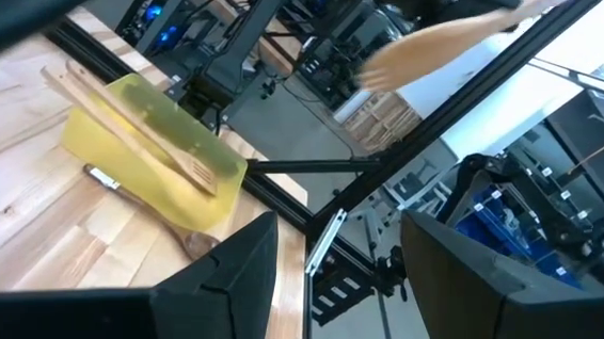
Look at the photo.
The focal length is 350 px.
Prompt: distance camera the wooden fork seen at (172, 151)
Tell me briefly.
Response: Measured from the camera, the wooden fork seen at (172, 151) is 59 cm away.

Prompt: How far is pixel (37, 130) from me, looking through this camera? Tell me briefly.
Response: Pixel (37, 130) appears at a camera distance of 46 cm.

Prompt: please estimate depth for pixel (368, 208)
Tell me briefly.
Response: Relative to the camera, pixel (368, 208) sits at a depth of 371 cm.

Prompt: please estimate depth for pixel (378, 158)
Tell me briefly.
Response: Pixel (378, 158) is at a depth of 69 cm.

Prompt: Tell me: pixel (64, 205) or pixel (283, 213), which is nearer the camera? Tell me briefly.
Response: The nearer to the camera, of pixel (64, 205) and pixel (283, 213), is pixel (64, 205).

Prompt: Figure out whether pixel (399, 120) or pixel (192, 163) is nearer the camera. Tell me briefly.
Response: Weighing pixel (192, 163) against pixel (399, 120) for camera distance, the nearer is pixel (192, 163).

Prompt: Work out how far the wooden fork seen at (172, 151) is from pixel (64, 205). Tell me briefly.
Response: The 3D distance between the wooden fork seen at (172, 151) and pixel (64, 205) comes to 19 cm.

